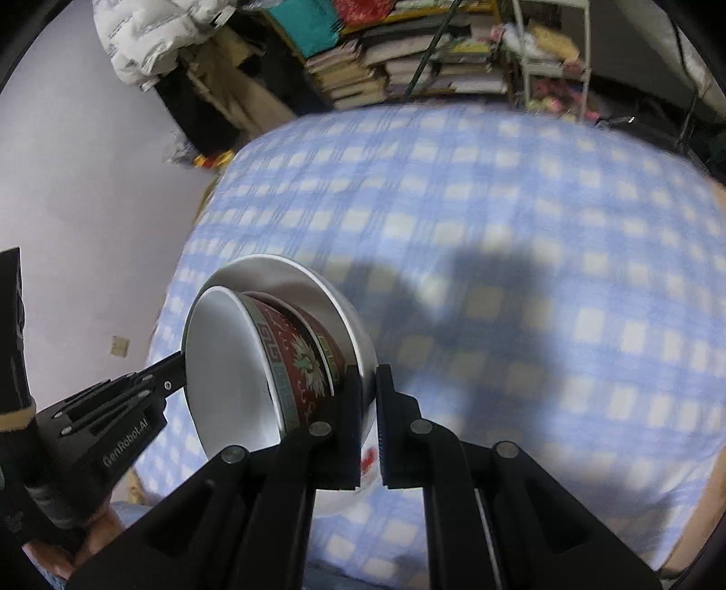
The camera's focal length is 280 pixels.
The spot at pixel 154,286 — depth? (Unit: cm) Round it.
~101 cm
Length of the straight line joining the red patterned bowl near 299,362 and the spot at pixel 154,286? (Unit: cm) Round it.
~129 cm
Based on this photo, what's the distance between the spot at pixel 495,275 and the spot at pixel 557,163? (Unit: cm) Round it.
~16 cm
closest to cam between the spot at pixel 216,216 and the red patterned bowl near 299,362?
the red patterned bowl near 299,362
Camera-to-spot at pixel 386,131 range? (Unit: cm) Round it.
~32 cm
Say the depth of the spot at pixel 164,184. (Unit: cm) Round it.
~92 cm
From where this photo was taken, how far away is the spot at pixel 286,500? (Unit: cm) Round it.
~5 cm
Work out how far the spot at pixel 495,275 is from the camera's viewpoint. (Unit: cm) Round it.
~22 cm
